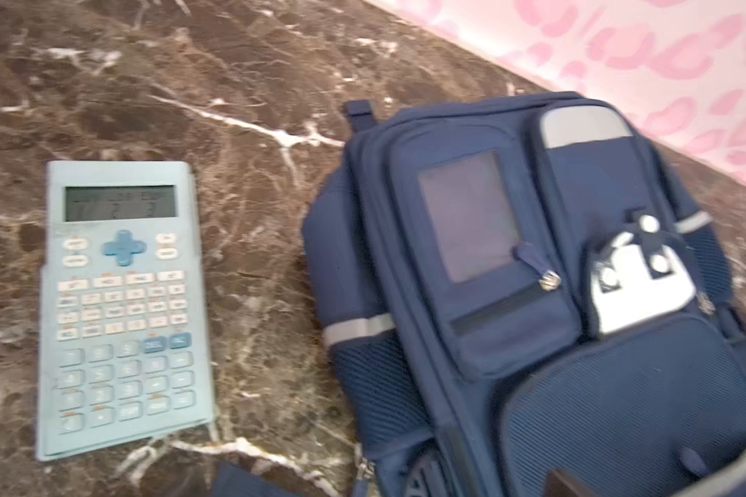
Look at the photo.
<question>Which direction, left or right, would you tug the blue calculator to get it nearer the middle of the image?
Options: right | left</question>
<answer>right</answer>
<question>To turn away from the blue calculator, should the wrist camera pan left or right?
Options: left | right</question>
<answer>right</answer>
